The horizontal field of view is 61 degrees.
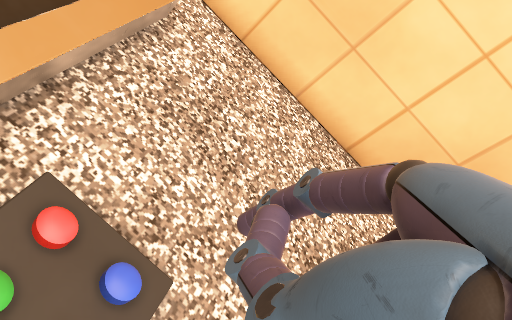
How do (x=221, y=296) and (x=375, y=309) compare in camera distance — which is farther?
(x=221, y=296)

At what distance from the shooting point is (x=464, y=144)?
633 millimetres

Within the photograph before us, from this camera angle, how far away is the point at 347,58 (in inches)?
24.47

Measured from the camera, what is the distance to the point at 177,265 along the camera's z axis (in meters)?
0.38

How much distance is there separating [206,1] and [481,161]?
0.47m

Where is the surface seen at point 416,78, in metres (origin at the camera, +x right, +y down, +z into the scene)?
(0.224, -0.114, 0.605)

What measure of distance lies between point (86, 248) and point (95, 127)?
12.6 centimetres

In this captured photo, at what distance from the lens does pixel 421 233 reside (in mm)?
103

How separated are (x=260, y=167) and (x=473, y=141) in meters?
0.33

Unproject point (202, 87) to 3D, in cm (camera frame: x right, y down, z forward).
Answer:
(-6.6, -8.9, 53.3)

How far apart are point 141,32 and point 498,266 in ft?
1.63

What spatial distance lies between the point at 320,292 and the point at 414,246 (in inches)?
0.95

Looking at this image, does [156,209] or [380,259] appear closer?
[380,259]

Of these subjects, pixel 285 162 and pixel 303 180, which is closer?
pixel 303 180

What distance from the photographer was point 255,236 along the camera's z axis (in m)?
0.17

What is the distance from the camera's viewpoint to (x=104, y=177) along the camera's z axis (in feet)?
1.22

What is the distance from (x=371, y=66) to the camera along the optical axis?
0.62 meters

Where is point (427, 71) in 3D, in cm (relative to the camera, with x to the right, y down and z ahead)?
(23.5, -12.1, 59.6)

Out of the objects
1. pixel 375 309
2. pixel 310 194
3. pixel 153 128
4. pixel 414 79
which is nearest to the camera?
pixel 375 309

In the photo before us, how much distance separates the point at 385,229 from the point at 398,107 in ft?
0.60

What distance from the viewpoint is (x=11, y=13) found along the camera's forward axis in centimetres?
38.8

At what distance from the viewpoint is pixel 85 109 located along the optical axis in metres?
0.40

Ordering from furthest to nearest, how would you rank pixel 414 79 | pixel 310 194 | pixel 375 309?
pixel 414 79
pixel 310 194
pixel 375 309
